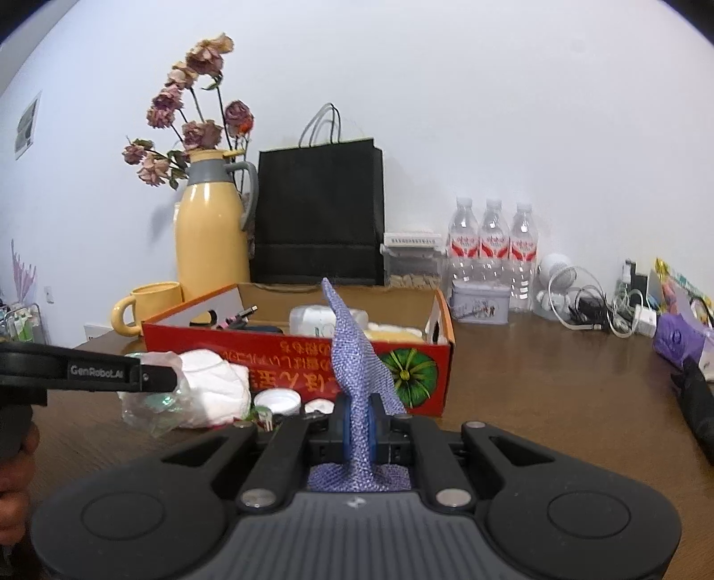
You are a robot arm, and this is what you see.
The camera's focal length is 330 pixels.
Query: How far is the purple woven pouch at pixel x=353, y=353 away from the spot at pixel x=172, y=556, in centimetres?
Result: 9.6 centimetres
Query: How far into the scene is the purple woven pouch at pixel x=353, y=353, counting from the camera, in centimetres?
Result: 12.4 centimetres
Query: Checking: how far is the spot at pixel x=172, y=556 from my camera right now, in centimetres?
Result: 3.5 centimetres
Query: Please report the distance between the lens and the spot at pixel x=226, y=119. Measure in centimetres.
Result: 51.0 centimetres
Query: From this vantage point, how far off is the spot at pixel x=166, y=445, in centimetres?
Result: 22.9 centimetres
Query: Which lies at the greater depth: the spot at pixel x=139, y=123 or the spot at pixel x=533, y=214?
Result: the spot at pixel x=139, y=123
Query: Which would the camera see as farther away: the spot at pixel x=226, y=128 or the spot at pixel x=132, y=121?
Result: the spot at pixel x=132, y=121
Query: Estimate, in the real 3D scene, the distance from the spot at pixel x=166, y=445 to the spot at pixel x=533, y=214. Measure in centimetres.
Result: 73.1 centimetres
